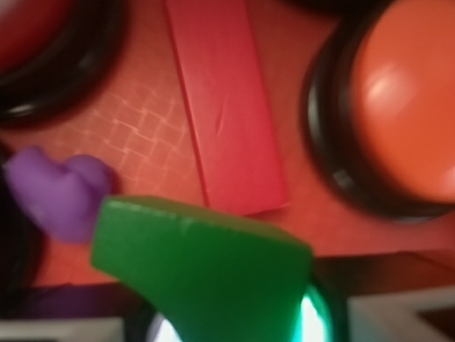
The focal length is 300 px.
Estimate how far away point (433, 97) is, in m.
0.09
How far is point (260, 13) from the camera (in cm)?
11.6
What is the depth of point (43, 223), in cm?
9.0
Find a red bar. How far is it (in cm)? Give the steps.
Location: (214, 44)
Edges: (185, 98), (261, 82)
Span in the image = √((261 − 185)² + (98 − 82)²) = 78 px
Real span ≈ 2.7 cm
Depth = focal length × real span / span in the image = 300 × 2.7 / 78 = 10.4 cm
